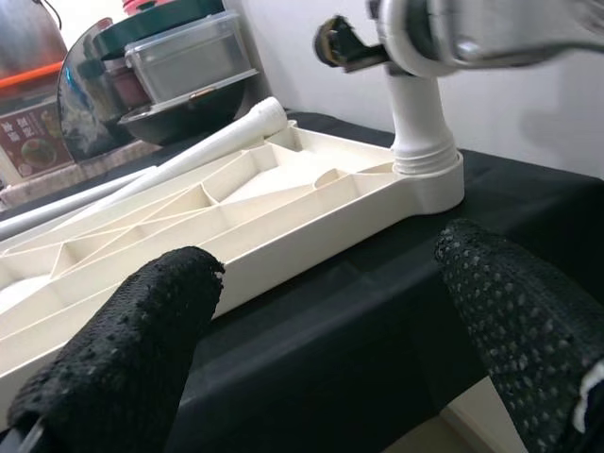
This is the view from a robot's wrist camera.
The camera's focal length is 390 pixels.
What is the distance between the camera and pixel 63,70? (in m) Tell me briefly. Roughly 1.010m.
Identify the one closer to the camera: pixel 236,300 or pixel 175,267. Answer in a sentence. Pixel 175,267 sits closer.
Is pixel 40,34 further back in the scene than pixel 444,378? yep
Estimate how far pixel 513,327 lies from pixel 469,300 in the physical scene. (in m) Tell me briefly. About 0.015m apart.
